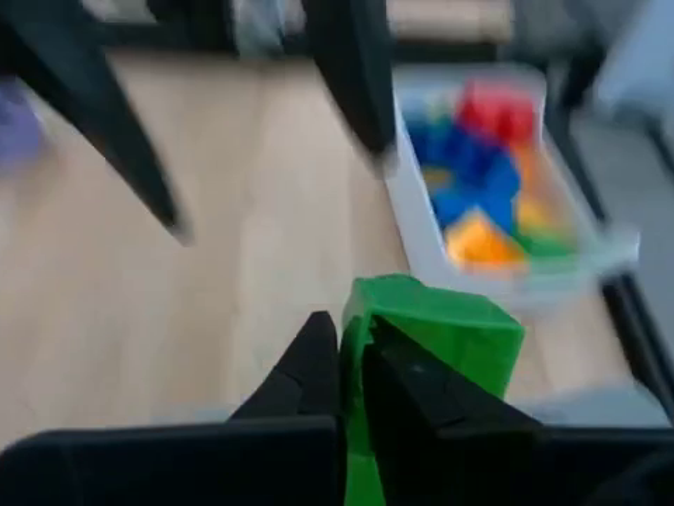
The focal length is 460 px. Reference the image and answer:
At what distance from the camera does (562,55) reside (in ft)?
1.696

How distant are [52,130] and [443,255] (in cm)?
38.1

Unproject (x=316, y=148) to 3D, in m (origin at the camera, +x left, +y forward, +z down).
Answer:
(0.020, 0.435, -0.100)

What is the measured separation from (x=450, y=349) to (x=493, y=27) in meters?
0.568

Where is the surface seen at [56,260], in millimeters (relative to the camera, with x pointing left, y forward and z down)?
(220, 342, 6)

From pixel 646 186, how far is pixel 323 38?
193.7 cm

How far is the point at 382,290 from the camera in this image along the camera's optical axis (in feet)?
0.347

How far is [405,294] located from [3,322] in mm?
331

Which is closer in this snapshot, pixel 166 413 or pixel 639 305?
pixel 166 413

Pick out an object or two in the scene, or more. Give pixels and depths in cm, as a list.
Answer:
- block [431,305]: 9.7 cm

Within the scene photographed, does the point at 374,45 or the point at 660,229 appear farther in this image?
the point at 660,229

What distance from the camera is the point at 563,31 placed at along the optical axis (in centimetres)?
51.6

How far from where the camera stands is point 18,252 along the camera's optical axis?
1.122ft

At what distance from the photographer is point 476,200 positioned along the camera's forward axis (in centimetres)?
35.4

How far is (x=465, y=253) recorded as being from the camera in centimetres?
32.1

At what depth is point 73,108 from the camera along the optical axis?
3.84 inches

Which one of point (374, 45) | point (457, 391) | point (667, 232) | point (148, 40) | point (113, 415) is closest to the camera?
point (457, 391)

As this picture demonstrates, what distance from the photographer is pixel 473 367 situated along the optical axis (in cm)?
9.1
